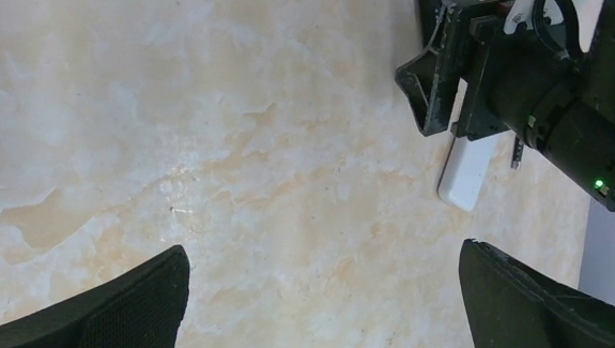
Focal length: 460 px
I'd like the distance from the camera to pixel (x=527, y=280). No need to be exact.
110 mm.

What's the camera's distance to pixel (x=399, y=330)? No need to be exact.
459 mm.

What distance separates pixel (x=234, y=198) from the camera? No need to be exact.
323 mm.

